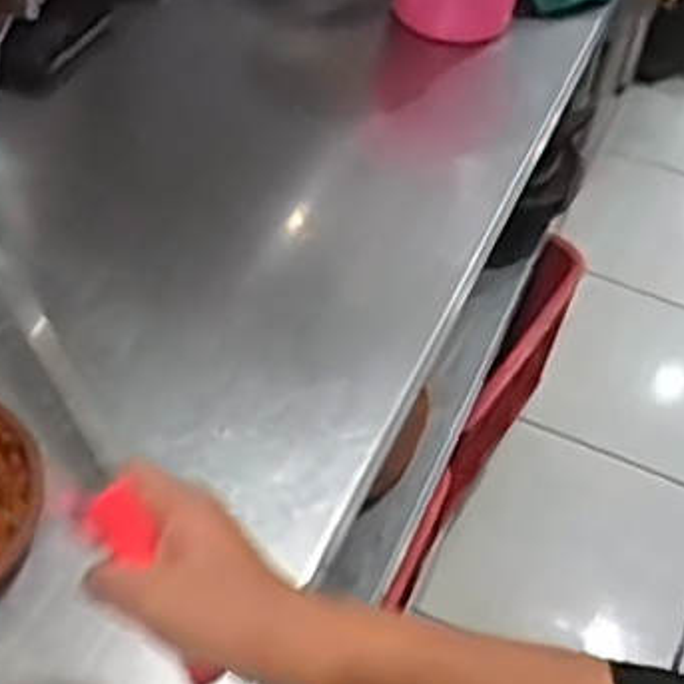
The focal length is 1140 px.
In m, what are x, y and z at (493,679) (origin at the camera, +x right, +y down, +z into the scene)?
(0.061, 0.134, 0.472)

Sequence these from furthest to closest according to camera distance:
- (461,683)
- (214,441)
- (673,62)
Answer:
(673,62) → (214,441) → (461,683)

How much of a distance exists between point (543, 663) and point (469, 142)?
0.729 metres

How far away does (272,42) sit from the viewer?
3.803 ft

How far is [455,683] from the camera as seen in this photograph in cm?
47.3

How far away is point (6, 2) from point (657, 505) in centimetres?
123.0

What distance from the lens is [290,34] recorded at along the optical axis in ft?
3.928

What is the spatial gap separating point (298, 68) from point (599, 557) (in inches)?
36.00

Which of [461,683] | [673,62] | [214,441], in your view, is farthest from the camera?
[673,62]

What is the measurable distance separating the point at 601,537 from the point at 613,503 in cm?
5.3

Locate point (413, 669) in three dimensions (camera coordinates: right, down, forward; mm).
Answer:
(29, 131, 475)

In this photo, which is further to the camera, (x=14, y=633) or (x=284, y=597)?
(x=14, y=633)

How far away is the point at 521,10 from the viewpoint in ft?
3.830

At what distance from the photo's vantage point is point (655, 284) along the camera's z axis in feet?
8.610

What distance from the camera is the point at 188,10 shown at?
3.639 ft

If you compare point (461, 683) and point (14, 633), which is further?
point (14, 633)

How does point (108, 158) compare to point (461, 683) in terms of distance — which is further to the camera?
point (108, 158)

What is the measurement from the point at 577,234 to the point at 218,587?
2.207m

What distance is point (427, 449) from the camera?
118.6 cm

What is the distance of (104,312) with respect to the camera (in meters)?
0.816

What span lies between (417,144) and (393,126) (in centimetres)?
3.0

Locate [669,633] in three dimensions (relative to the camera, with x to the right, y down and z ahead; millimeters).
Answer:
(482, 425, 1718)

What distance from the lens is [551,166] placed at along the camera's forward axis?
1.332 meters
